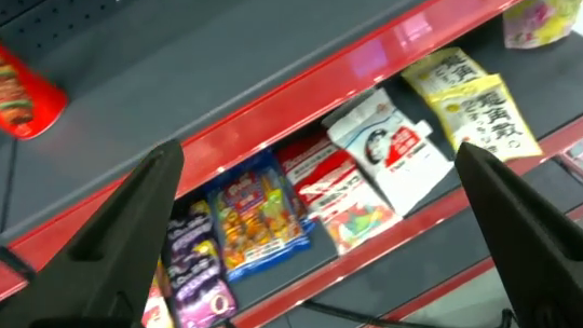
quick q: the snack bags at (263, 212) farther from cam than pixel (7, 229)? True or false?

True

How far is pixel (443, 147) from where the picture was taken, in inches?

26.1 in

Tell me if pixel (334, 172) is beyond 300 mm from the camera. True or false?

True

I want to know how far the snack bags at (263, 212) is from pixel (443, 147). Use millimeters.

358 mm

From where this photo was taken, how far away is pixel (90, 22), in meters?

0.485 m

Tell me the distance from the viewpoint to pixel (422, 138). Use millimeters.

656 mm

